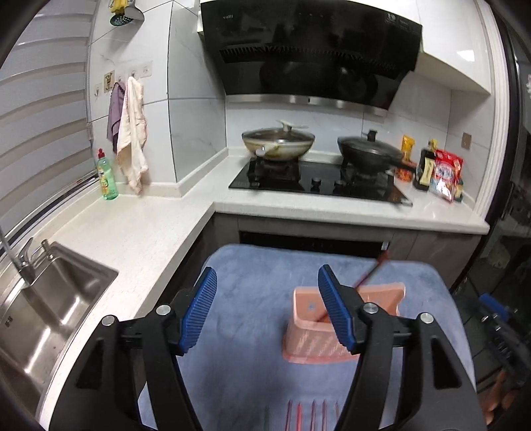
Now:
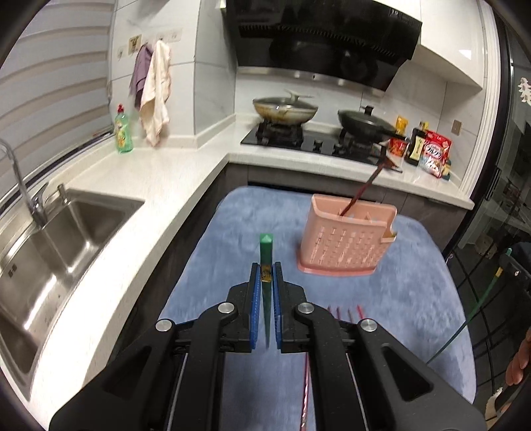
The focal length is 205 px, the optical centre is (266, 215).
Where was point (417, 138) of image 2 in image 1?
[426, 160]
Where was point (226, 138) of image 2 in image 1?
[216, 179]
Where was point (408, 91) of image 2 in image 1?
[412, 105]
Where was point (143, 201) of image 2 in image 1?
[117, 272]
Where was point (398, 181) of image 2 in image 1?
[408, 218]
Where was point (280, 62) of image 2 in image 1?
[272, 87]
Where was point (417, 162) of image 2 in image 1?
[427, 188]
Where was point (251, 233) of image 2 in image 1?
[232, 312]
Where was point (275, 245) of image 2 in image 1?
[258, 330]
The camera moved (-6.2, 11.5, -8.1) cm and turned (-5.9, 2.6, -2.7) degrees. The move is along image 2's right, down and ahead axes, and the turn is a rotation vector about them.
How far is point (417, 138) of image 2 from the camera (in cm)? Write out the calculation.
Same point in image 1: (426, 160)
Lens distortion: too large to triangulate
Depth ≈ 84.6 cm
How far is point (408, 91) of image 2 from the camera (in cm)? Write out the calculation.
Same point in image 1: (412, 105)
Lens distortion: too large to triangulate
Depth ≈ 91.1 cm
